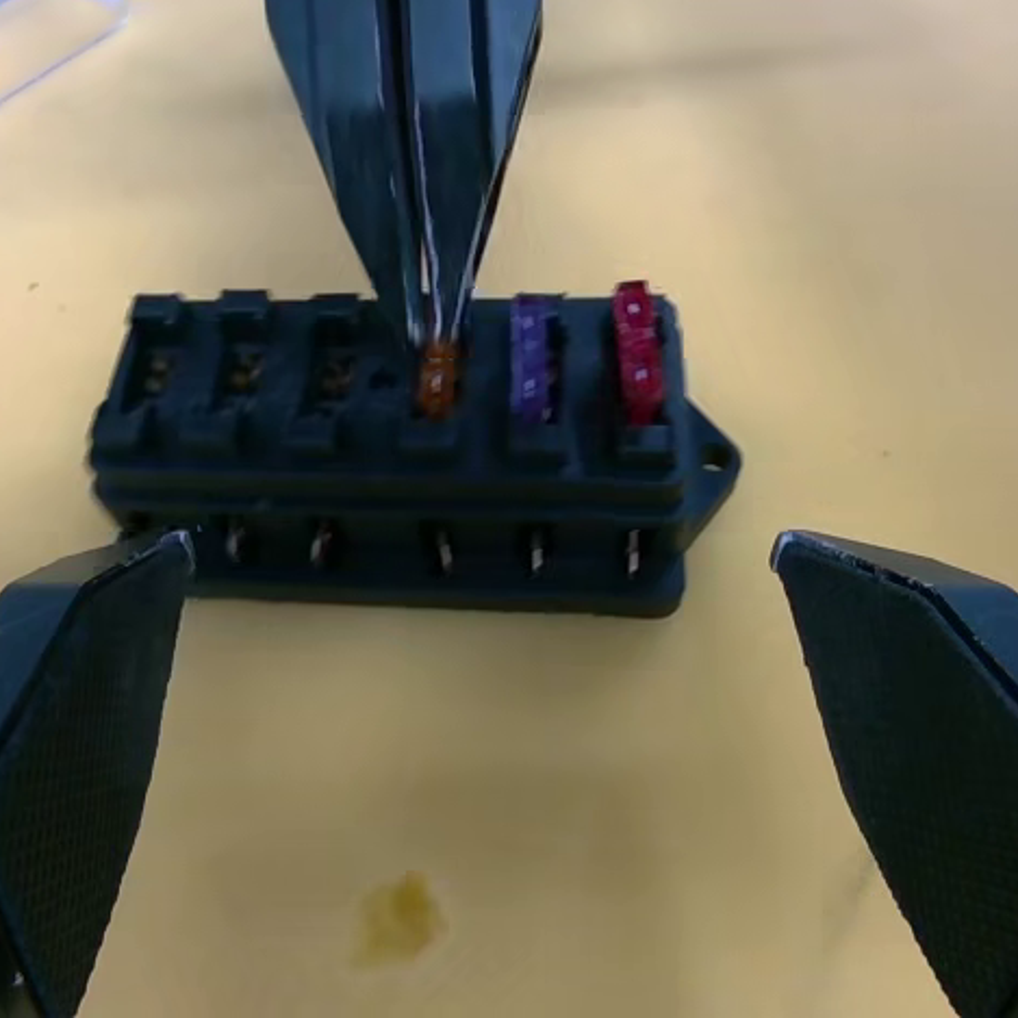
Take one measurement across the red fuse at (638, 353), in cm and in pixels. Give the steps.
Actual span ≈ 2.1 cm
Edge pixels: (631, 280), (646, 423)
Apparent span = √((646 − 631)² + (423 − 280)²) = 144 px
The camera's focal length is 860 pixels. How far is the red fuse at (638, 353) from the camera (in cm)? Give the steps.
Depth = focal length × actual span ÷ apparent span = 860 × 2.1 ÷ 144 = 12.5 cm
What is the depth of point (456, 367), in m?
0.13
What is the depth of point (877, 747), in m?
0.08
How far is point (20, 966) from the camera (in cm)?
6.1
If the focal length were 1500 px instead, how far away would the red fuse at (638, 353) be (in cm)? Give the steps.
Depth = focal length × actual span ÷ apparent span = 1500 × 2.1 ÷ 144 = 21.9 cm
